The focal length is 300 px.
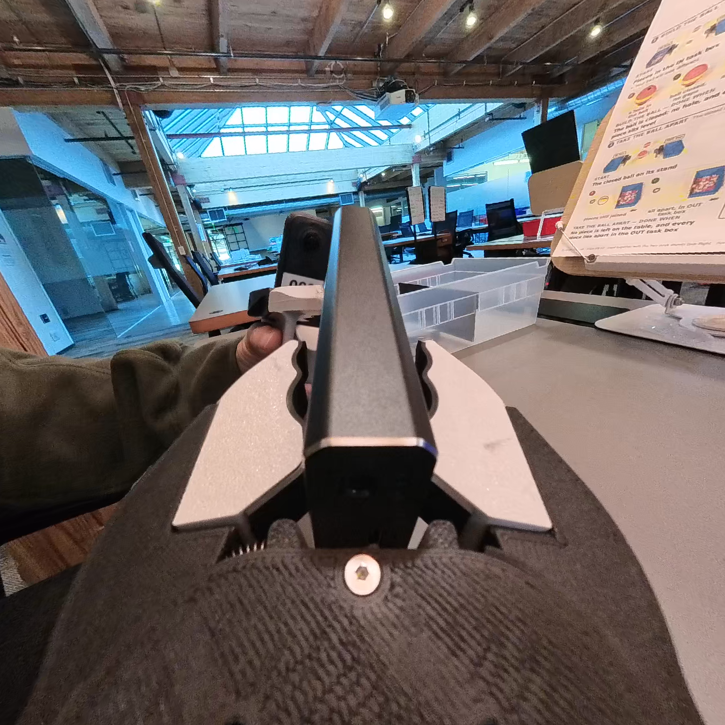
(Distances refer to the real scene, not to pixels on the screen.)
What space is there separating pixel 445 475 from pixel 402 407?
2.0 centimetres

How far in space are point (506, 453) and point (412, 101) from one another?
238.12 inches

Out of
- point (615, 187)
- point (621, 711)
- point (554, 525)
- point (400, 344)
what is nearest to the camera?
point (621, 711)

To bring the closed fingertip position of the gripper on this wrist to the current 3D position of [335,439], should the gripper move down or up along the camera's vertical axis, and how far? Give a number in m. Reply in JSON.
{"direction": "down", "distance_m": 0.023}

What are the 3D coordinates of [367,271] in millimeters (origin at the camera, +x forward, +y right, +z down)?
(117, 2, -35)

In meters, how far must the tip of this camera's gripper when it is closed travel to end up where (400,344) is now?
0.060

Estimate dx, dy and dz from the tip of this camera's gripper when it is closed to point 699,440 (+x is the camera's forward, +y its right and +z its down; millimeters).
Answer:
(76, 244, 64)

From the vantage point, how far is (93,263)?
15.103 ft

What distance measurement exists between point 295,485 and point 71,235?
6.140 m

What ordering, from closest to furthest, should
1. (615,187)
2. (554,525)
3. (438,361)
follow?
(554,525)
(438,361)
(615,187)

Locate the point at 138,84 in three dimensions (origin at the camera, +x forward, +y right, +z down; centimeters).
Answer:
(376.3, -276.8, -344.5)

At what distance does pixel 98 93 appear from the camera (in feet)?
12.224

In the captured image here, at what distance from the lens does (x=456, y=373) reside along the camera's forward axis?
105mm

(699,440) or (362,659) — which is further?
(699,440)

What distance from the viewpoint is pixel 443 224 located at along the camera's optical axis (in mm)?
3693

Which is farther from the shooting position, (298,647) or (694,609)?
(694,609)

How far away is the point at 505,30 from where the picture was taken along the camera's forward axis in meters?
4.181

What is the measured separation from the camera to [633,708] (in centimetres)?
3.8

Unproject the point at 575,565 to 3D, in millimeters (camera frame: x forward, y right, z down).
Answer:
(55, 38, 37)

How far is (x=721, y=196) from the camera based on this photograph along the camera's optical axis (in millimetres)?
289

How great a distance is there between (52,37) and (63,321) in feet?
10.895

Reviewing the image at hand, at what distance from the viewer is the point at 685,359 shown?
12.86 inches

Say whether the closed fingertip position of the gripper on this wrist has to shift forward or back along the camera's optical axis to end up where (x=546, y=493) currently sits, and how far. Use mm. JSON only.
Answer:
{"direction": "back", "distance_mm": 78}

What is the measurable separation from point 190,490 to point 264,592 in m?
0.031

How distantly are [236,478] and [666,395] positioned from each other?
14.40 inches

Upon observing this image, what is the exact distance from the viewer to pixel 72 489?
285mm
